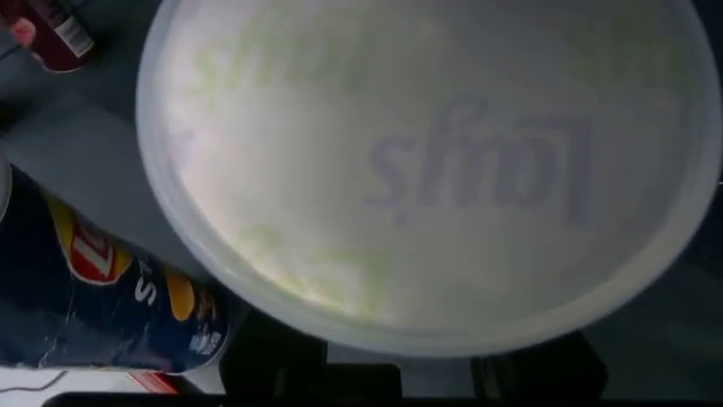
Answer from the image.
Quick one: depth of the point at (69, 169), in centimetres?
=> 34.6 centimetres.
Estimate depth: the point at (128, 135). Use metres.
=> 0.366 metres.
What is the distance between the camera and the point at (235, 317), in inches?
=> 10.7 inches.
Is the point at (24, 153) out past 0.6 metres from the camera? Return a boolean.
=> False
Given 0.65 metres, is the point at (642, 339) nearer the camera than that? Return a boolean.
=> True
